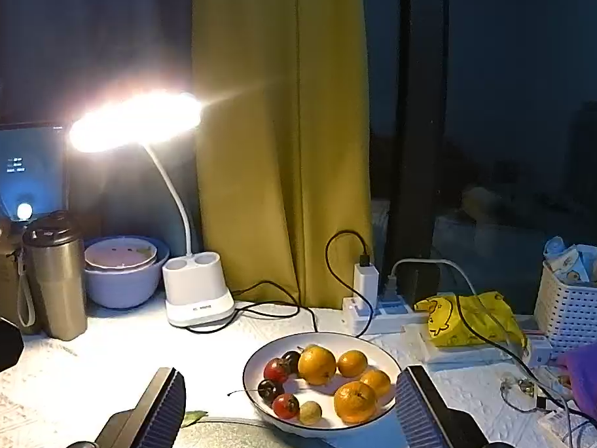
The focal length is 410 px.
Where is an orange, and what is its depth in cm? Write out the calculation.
Pixel: (355, 400)
Endpoints: (334, 403), (376, 403)
Apparent span = 376 - 334 = 42 px
Actual span ≈ 4.2 cm
Distance from the camera = focal length · actual span / apparent span = 410 · 4.2 / 42 = 41.0 cm
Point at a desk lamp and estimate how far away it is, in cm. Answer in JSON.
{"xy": [199, 297], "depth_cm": 60.9}
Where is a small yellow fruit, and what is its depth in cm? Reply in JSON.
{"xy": [352, 362], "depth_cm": 45.6}
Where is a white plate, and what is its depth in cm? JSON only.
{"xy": [254, 368], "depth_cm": 45.4}
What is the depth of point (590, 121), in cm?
54.5
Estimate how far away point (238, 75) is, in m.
0.48
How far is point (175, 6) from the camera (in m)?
0.49
